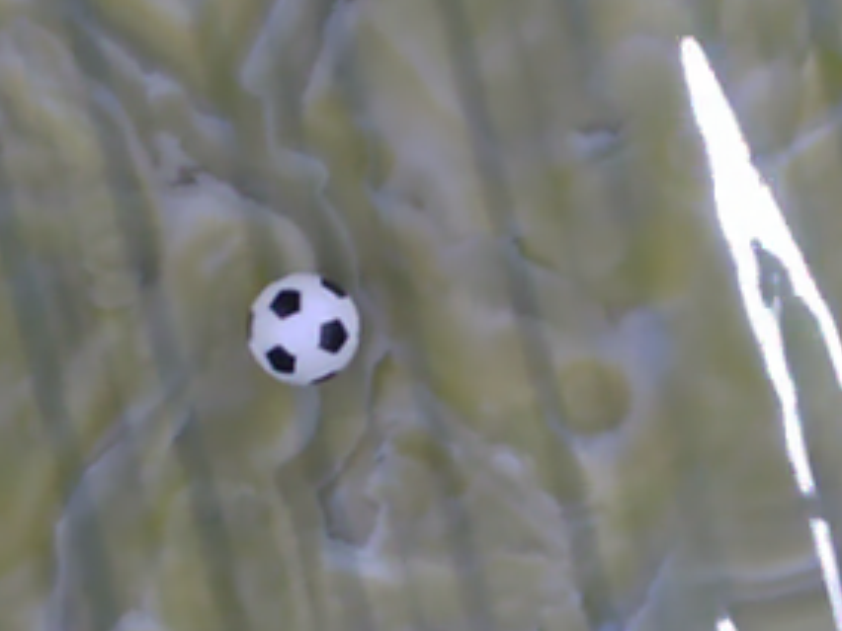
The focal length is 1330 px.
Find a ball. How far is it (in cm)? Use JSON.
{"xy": [303, 321], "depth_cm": 41.0}
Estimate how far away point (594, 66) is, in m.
0.446
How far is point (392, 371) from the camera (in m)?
0.445
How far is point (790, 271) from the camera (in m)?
0.450
